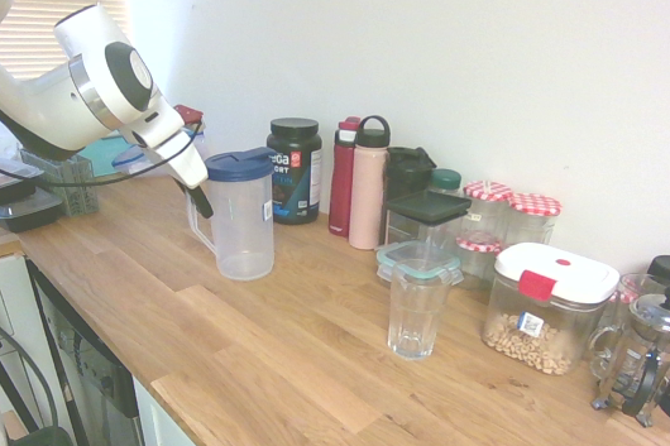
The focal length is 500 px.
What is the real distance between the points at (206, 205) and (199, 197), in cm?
2.3
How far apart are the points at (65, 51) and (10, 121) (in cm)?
14.5
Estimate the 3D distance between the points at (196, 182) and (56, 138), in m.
0.194
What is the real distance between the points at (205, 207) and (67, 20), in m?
0.331
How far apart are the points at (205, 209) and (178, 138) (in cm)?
16.8
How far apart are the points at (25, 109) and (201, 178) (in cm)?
24.1
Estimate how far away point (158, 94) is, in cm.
71.8
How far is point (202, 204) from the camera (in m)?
0.845
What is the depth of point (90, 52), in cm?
59.1
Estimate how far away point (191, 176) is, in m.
0.723
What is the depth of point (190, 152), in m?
0.710
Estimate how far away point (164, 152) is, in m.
0.699
